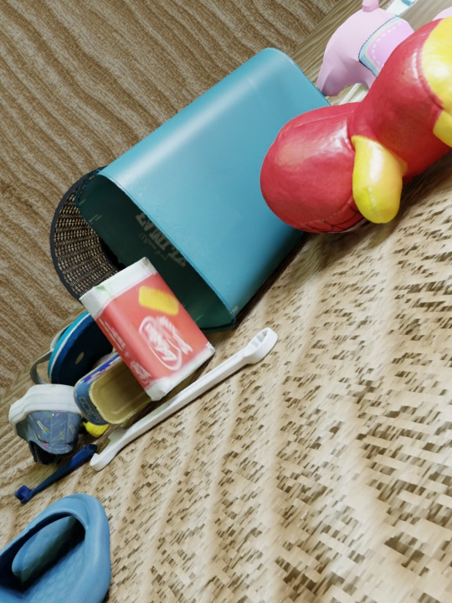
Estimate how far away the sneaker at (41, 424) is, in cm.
92.0
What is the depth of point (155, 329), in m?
0.676
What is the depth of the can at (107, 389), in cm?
75.8
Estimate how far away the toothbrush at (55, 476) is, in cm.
88.0
